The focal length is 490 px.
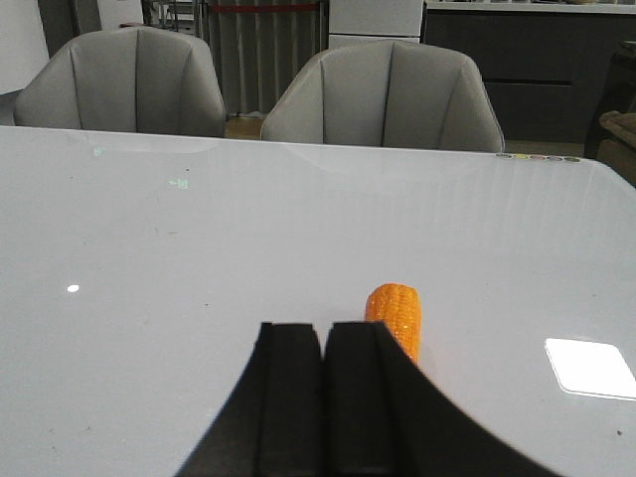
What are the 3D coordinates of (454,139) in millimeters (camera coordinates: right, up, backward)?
(275, 172, -966)

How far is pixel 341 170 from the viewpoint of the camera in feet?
2.544

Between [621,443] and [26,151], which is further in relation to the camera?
[26,151]

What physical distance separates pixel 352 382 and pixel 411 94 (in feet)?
3.225

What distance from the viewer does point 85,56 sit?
1.166 m

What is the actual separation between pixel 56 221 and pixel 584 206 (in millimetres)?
681

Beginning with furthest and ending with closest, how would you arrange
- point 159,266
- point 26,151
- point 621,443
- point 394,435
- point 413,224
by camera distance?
point 26,151
point 413,224
point 159,266
point 621,443
point 394,435

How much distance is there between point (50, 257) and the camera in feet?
1.680

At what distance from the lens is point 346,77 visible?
102.6 centimetres

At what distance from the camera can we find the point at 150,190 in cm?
68.5

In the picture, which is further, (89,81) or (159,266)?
(89,81)

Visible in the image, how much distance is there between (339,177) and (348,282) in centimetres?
29.7

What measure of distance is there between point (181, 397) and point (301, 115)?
2.471 ft

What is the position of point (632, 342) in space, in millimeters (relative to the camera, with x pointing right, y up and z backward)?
(264, -96, -410)

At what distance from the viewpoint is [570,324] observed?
0.430 meters

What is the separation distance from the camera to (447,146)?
976 millimetres

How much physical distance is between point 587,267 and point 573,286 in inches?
1.98

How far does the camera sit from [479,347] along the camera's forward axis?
15.73 inches

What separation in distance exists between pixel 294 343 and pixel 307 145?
0.806 meters

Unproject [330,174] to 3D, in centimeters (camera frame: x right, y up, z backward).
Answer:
(2.4, 8.2, -76.0)

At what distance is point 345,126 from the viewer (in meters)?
1.038

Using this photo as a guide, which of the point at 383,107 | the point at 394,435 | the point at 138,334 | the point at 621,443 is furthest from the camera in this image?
the point at 383,107

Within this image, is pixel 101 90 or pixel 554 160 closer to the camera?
pixel 554 160
